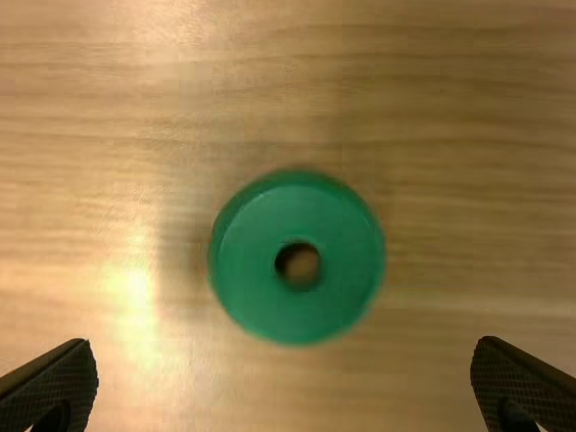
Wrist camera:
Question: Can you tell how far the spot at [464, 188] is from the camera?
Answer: 14 centimeters

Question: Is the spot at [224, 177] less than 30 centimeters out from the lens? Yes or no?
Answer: Yes

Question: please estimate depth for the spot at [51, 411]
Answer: 6 centimeters

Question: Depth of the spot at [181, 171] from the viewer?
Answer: 13 centimeters

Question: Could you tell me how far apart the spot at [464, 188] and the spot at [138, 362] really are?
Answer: 13 centimeters

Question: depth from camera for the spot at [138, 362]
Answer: 14 centimeters

